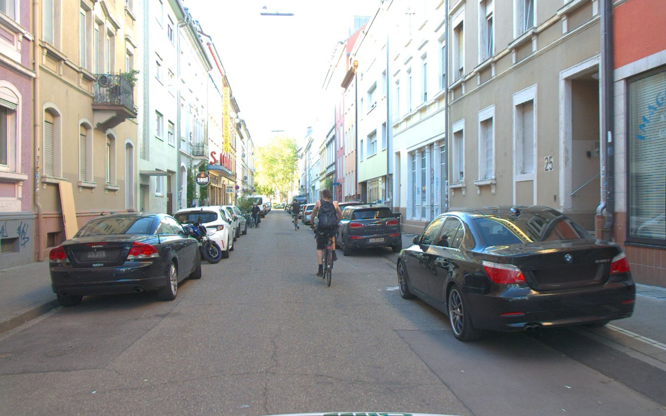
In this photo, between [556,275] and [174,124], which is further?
[174,124]

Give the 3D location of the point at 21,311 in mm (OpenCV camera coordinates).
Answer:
(-4532, 1451, 8003)

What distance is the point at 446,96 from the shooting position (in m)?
20.3

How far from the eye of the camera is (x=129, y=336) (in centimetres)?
673

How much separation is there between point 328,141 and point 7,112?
5560 centimetres

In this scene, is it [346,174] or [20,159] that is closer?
[20,159]

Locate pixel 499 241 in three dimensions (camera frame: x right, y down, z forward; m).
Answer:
(1.77, 0.39, 6.15)

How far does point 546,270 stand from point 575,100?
733 centimetres

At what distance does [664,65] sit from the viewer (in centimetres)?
891

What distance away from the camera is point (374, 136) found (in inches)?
1397

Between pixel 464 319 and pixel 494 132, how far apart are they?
33.1 feet

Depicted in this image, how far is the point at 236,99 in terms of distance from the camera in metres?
71.3

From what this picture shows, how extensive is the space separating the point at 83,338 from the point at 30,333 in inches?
41.7

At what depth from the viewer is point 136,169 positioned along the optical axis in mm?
23356

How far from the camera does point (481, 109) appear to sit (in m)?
16.8

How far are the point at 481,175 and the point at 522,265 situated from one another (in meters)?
11.4

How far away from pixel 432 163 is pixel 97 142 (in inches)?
497

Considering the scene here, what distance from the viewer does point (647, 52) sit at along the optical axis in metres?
9.25

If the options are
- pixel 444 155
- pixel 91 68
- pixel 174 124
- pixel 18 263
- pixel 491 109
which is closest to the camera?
pixel 18 263

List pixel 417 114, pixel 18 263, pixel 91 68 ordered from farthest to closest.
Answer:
pixel 417 114 → pixel 91 68 → pixel 18 263

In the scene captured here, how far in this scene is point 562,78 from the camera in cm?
1192

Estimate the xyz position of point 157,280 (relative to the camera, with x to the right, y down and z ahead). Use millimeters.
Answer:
(-2756, 1097, 8515)
